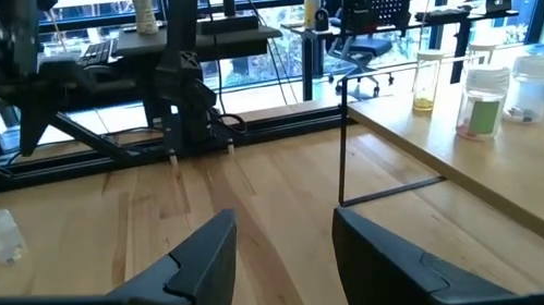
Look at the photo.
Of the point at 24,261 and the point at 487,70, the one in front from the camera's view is the point at 487,70.
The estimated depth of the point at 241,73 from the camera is 355.4 cm.
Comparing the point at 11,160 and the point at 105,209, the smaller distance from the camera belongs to the point at 105,209.
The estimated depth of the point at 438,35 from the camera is 359.2 cm.
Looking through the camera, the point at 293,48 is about 330.8 cm away.
